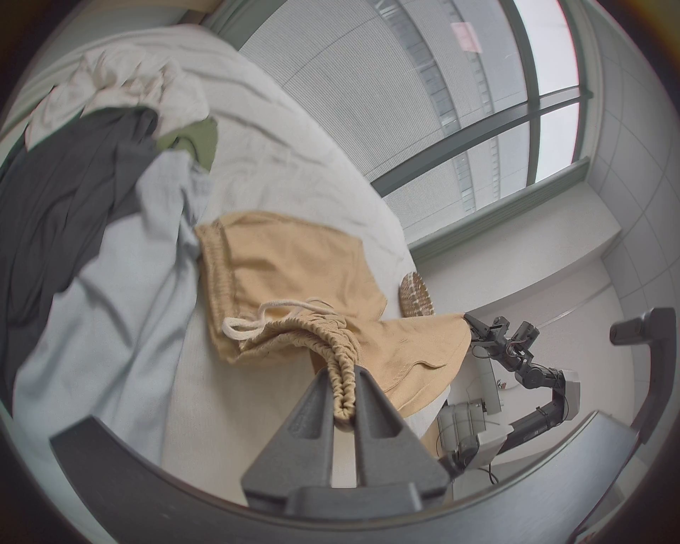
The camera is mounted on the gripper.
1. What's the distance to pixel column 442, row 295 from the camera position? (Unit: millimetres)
The camera is 1898 millimetres from pixel column 442, row 295.
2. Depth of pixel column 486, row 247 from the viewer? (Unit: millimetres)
Estimated at 1689 millimetres.
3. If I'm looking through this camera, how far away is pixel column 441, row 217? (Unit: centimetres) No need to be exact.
Pixel column 441, row 217 sits about 166 centimetres away.
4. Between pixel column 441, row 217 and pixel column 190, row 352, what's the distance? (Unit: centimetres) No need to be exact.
Looks like 203 centimetres.
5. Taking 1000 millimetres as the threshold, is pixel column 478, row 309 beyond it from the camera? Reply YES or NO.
YES
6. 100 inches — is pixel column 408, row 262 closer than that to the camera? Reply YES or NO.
YES
